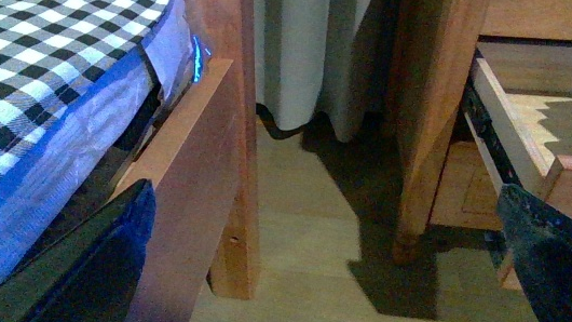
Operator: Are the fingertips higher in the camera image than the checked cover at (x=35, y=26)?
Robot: No
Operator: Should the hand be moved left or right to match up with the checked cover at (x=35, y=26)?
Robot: Left
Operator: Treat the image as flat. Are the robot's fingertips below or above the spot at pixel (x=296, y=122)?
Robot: Below
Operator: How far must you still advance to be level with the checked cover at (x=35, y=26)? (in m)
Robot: Approx. 0.159 m
